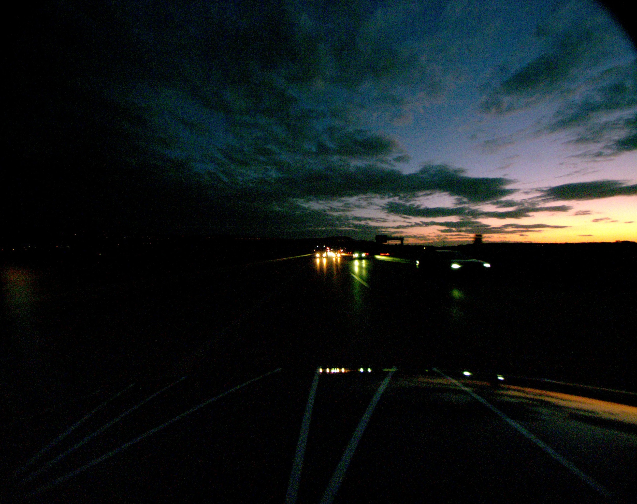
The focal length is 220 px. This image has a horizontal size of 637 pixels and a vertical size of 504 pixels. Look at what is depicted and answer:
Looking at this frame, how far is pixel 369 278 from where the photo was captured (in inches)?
511

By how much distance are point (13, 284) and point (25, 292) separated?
6.07m

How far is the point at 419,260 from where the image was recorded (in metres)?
14.8

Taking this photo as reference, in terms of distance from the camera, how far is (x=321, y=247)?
65457mm

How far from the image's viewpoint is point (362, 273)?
16074mm

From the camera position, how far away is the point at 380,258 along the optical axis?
1529 inches

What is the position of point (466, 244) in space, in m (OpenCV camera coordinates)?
(29.48, -2.02, 44.80)

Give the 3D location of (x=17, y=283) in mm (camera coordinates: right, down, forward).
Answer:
(-26115, 2522, 19308)

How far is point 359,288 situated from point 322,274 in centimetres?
705

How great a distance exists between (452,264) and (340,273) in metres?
7.16

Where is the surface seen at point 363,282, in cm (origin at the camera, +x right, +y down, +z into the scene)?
(229, 147, 1176)

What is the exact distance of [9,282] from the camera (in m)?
19.4

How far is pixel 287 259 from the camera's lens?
132 ft

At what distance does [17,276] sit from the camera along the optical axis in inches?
826

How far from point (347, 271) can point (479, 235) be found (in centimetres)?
3873

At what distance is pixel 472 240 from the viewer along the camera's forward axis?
145ft

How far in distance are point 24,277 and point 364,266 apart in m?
31.9
